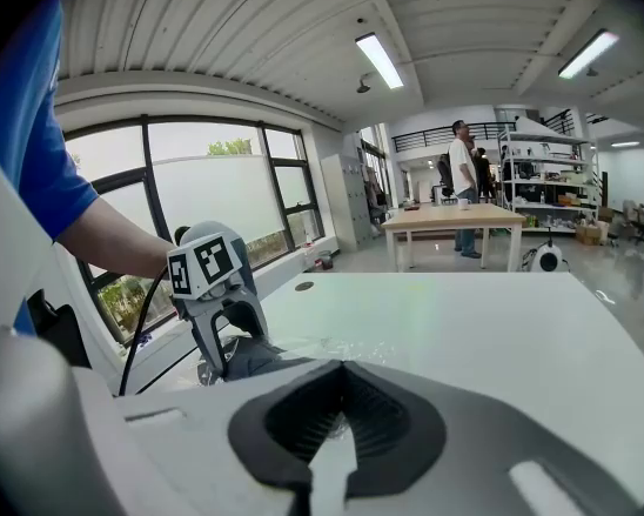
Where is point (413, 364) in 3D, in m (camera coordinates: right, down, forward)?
(0.120, 0.144, 0.192)

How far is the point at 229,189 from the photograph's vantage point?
224.7 centimetres

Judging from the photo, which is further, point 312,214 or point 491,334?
point 312,214

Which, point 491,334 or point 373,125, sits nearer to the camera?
point 491,334

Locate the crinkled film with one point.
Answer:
(360, 350)

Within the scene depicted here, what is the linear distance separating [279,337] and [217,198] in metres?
2.391

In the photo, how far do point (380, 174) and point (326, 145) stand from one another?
7.999ft

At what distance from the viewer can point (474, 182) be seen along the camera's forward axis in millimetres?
1742

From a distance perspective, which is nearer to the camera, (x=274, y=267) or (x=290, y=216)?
(x=274, y=267)

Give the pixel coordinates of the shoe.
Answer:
[254, 355]

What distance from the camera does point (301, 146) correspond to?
10.575 feet

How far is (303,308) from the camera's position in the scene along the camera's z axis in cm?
41.7

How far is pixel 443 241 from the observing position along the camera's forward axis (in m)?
2.781

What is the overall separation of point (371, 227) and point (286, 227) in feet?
6.667

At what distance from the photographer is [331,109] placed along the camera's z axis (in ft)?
10.007

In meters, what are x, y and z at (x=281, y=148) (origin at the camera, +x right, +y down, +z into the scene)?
(-0.763, -1.980, 2.965)

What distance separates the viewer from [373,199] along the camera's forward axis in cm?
429.6

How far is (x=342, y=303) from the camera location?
39.4 cm

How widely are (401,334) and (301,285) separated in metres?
0.365
